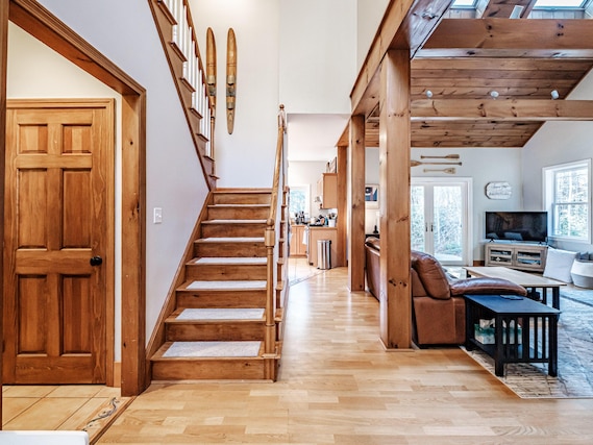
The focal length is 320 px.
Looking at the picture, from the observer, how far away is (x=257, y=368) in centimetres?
240

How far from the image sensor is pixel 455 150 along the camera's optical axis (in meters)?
7.66

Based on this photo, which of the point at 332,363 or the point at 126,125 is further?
the point at 332,363

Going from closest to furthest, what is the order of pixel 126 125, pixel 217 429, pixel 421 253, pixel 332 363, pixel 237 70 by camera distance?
pixel 217 429, pixel 126 125, pixel 332 363, pixel 421 253, pixel 237 70

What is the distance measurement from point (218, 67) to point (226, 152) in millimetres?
1368

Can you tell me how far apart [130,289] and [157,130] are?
125 centimetres

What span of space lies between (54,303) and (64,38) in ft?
6.08

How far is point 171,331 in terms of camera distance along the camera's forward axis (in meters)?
2.65

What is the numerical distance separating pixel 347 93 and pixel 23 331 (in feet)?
15.9

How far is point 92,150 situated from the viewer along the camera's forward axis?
94.5 inches

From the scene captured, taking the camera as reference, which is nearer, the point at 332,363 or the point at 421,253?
the point at 332,363

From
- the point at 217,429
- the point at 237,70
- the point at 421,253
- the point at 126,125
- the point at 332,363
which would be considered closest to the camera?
the point at 217,429

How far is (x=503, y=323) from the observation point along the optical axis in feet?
8.61

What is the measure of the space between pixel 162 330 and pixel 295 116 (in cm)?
397

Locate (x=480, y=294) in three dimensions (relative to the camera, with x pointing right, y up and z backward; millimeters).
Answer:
(1733, -676, -2938)

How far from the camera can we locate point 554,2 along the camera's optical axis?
503cm

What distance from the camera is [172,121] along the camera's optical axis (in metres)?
2.83

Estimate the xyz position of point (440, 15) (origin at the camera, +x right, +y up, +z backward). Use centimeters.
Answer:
(108, 155, -234)

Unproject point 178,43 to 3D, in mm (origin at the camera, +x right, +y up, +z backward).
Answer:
(-1154, 1758, -3106)

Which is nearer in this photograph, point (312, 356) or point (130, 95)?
point (130, 95)

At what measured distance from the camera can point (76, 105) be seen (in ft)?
7.85

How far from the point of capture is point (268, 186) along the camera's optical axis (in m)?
5.22

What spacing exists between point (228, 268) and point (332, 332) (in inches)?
50.8
